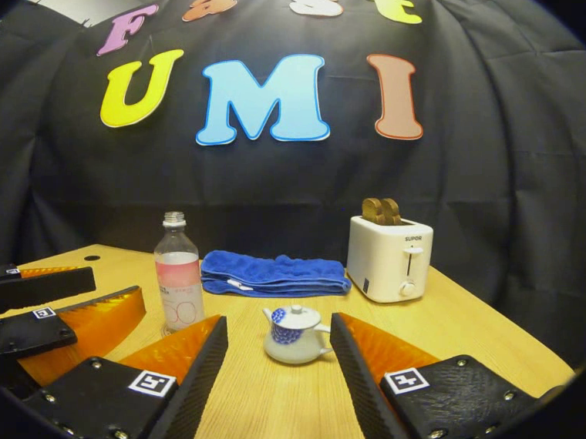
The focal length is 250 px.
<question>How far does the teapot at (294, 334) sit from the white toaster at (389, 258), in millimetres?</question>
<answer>235 millimetres</answer>
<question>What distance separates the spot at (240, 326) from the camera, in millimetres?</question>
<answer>339 millimetres</answer>
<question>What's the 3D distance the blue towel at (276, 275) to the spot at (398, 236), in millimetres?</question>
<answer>260 millimetres</answer>
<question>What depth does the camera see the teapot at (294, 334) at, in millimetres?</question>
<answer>257 millimetres</answer>
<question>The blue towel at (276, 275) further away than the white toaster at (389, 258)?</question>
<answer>Yep</answer>
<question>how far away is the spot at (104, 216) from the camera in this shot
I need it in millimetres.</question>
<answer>627 millimetres</answer>
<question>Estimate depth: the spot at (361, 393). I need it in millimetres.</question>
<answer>72 millimetres</answer>
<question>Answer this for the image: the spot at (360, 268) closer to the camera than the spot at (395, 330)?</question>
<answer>Nope</answer>
